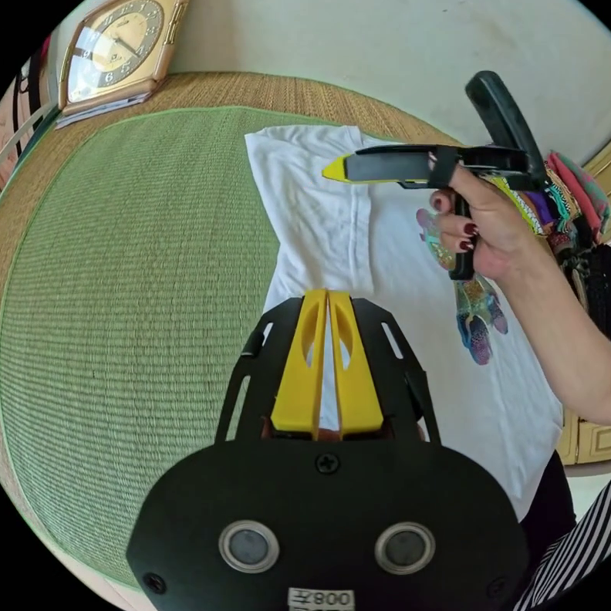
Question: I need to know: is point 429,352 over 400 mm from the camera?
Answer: No.

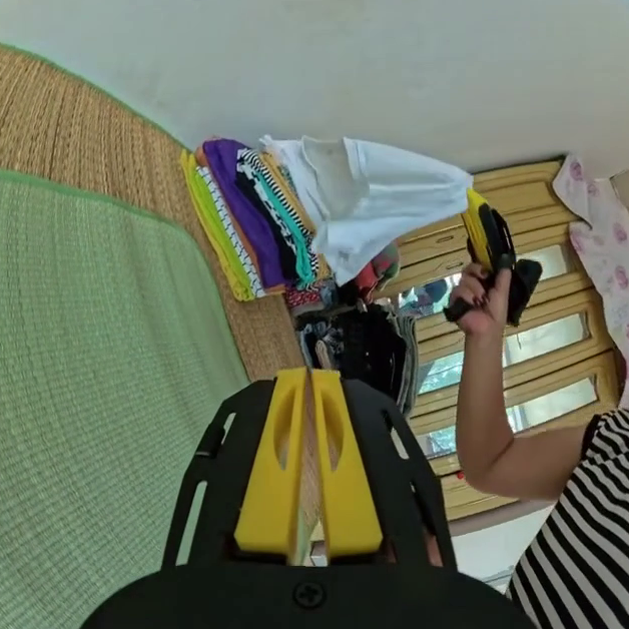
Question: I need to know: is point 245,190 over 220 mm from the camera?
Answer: Yes.

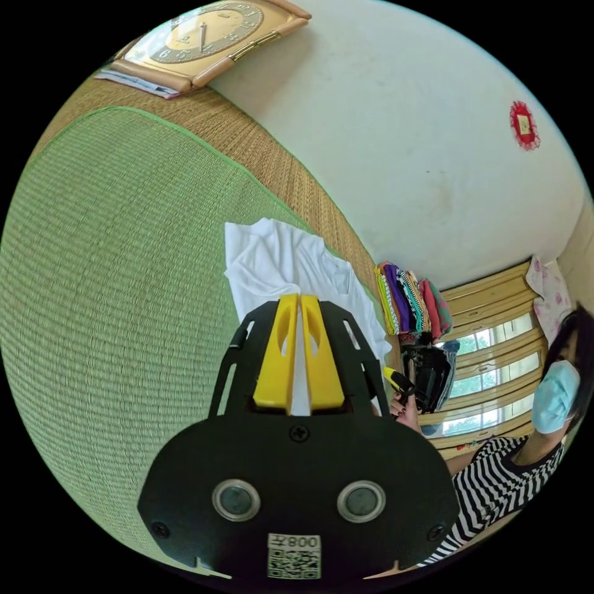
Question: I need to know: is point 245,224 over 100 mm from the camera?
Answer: Yes.

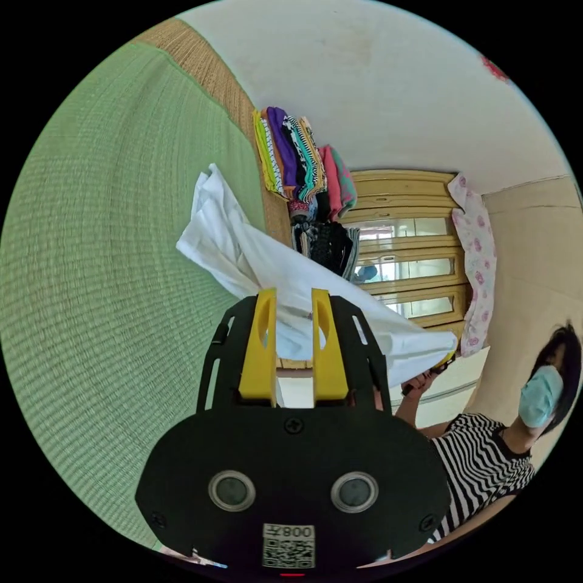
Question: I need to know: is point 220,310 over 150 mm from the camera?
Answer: Yes.

